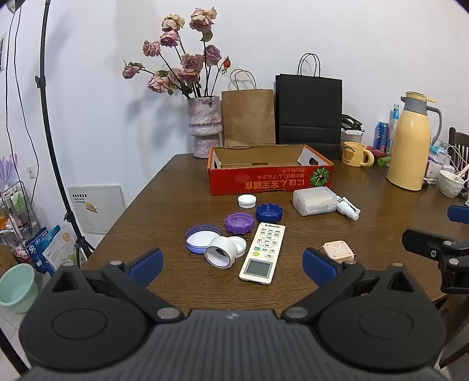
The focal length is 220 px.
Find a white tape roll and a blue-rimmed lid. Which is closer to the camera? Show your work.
White tape roll: at (222, 250), depth ≈ 30.8 cm
Blue-rimmed lid: at (269, 213), depth ≈ 42.8 cm
Comparison: 30.8 < 42.8
Answer: white tape roll
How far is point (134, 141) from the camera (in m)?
0.923
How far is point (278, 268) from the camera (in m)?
0.314
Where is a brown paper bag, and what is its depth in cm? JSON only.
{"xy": [248, 121], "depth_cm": 80.3}
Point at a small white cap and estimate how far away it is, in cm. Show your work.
Position in the image: (246, 201)
Edges: (238, 201), (256, 201)
Span in pixels = 256 - 238 = 18 px
Physical span ≈ 4.0 cm
Distance = focal length × physical span / span in pixels = 220 × 4.0 / 18 = 48.9 cm
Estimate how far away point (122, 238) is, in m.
0.386
